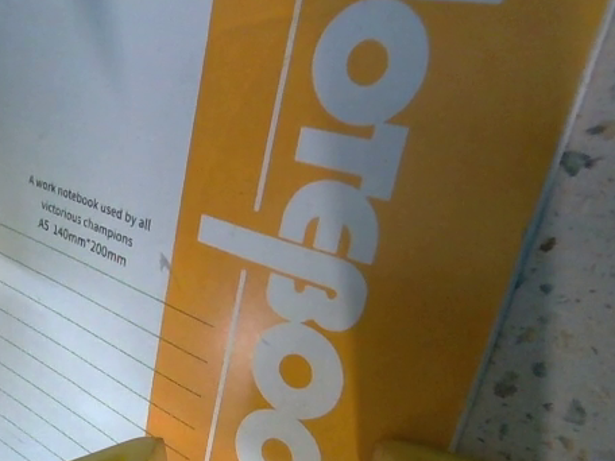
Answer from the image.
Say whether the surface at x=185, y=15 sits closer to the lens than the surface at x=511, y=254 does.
nope
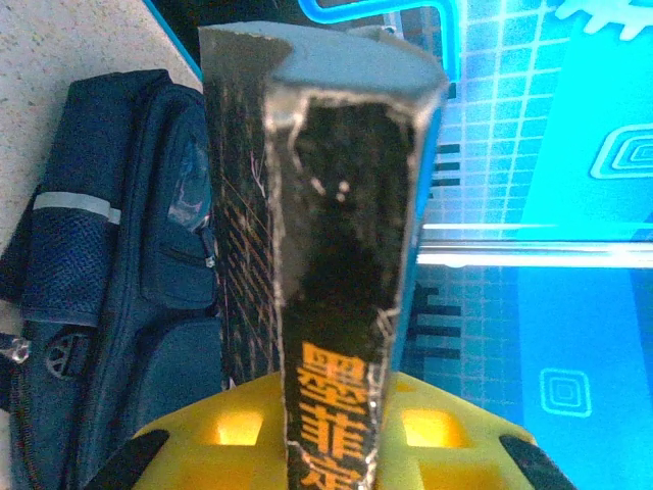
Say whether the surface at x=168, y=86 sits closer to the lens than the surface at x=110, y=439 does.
nope
